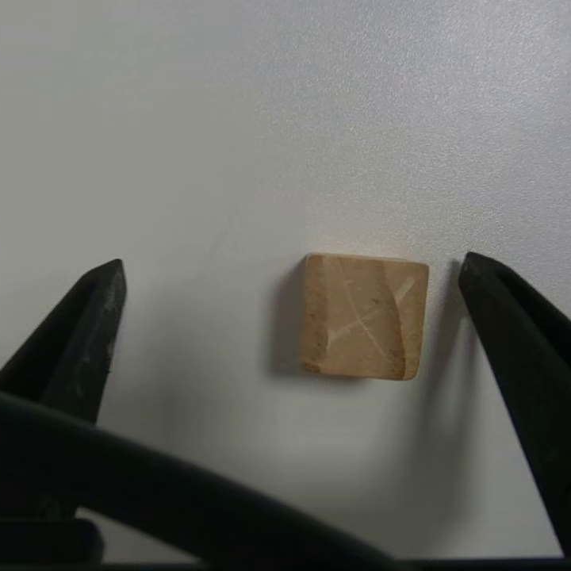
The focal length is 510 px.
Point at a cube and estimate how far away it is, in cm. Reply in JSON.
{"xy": [364, 315], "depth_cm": 10.9}
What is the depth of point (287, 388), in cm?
13.3
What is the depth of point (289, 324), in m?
0.131
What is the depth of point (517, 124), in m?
0.120
